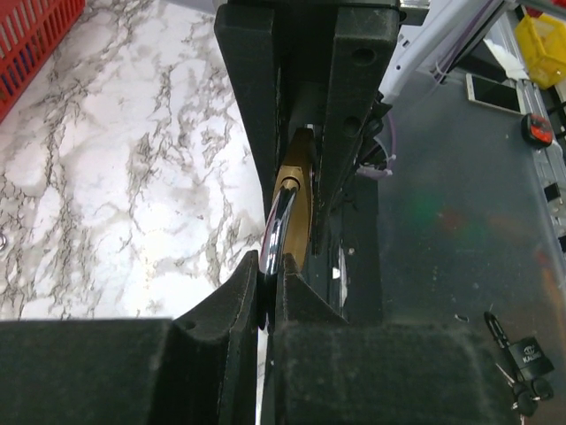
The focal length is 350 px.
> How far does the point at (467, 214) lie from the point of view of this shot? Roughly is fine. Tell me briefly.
The depth at the point at (467, 214) is 0.61m.
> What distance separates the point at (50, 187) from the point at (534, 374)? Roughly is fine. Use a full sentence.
Between the point at (50, 187) and the point at (534, 374), the distance is 0.70m.
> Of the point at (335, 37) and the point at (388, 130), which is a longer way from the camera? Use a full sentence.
Of the point at (335, 37) and the point at (388, 130), the one sitting further away is the point at (388, 130).
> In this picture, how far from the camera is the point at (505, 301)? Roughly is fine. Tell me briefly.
The depth of the point at (505, 301) is 0.55m.
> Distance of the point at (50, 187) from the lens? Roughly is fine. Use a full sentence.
The camera sees the point at (50, 187) at a depth of 0.43m.
